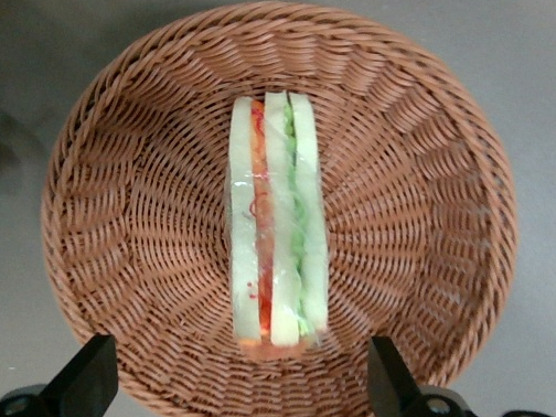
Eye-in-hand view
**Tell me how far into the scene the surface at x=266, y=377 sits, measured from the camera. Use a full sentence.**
The surface at x=266, y=377 has a depth from the camera of 0.329 metres.

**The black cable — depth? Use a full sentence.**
I can't tell, because I don't see any black cable.

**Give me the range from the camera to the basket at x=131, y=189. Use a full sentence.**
Along the camera's viewing axis, the basket at x=131, y=189 is 0.304 metres out.

